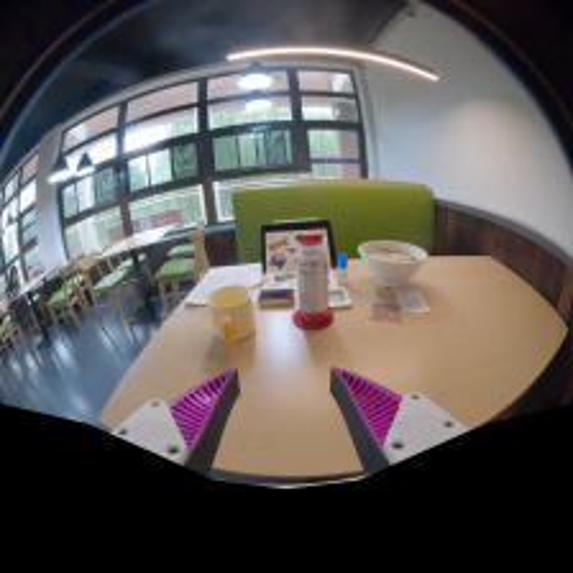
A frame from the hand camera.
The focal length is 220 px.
The real-world width of the yellow cup at <234, 313> is close to seven centimetres.
The depth at the green booth seat at <333, 211> is one hundred twenty-one centimetres.
